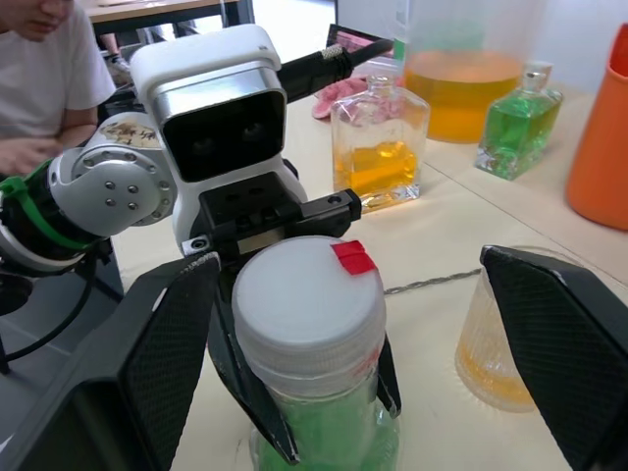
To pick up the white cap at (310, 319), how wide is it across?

0.039 meters.

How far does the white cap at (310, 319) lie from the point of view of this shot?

0.096 meters.

